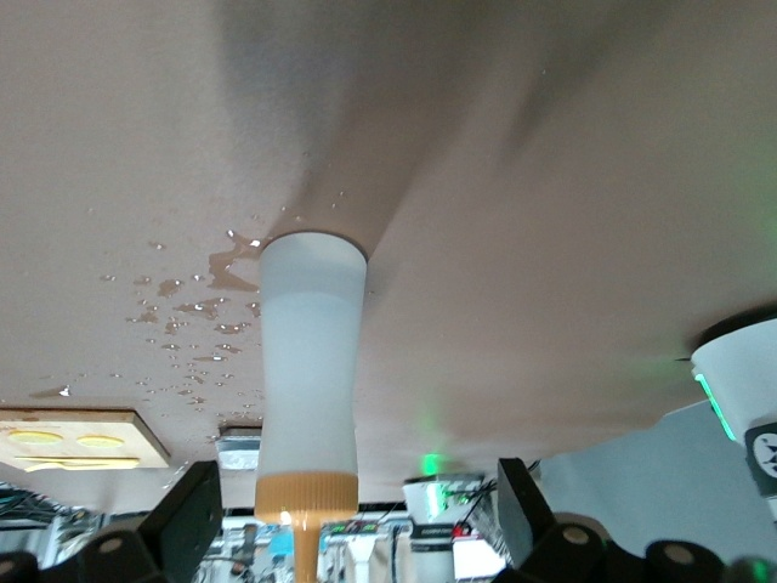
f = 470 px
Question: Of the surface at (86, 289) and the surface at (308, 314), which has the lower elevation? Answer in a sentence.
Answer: The surface at (86, 289) is lower.

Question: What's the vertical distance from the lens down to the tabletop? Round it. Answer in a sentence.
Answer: It's 17 centimeters up.

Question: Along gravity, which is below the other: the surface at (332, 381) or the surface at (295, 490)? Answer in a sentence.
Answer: It's the surface at (332, 381).

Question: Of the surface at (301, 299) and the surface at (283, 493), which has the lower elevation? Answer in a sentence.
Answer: The surface at (301, 299) is lower.

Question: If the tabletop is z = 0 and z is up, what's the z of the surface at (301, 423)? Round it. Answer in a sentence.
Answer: It's 11 centimeters up.

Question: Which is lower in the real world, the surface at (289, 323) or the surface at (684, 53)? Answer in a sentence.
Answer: The surface at (684, 53) is lower.

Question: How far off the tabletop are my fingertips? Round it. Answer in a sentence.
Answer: The drop is 15 centimeters.

